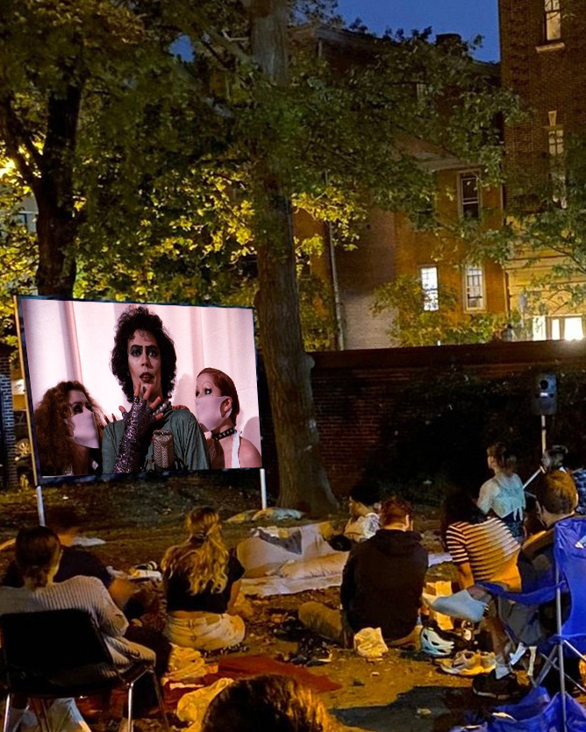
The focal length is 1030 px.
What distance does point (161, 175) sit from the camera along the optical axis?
13343 mm

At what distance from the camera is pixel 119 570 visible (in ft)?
28.9

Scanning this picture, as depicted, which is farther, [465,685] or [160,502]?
[160,502]

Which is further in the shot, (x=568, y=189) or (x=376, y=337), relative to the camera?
(x=376, y=337)

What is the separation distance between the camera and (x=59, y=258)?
1605 cm

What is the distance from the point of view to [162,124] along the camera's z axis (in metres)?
12.5

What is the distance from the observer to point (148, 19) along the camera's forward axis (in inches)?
531

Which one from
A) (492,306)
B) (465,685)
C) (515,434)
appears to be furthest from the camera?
(492,306)

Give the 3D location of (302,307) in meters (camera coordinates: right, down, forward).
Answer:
(0.25, -1.57, 27.41)

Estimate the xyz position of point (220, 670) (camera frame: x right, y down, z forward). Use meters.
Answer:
(-0.47, 1.98, 6.79)

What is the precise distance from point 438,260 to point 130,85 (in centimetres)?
1879

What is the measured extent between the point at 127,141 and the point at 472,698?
8.21 meters

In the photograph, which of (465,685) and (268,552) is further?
(268,552)

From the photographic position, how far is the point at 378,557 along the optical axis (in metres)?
6.78

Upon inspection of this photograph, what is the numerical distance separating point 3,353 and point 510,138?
1471 centimetres

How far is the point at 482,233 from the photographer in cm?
2245

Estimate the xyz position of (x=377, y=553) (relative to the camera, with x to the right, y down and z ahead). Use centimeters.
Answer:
(56, 123, 678)

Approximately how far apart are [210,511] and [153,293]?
14052mm

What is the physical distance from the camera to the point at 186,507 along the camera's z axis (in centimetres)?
1630

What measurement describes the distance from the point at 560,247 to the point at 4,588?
60.0 ft

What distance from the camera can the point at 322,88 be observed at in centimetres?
1383

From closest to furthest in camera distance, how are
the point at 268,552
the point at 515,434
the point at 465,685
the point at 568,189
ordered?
the point at 465,685 → the point at 268,552 → the point at 515,434 → the point at 568,189

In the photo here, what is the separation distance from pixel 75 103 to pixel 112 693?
11.8m
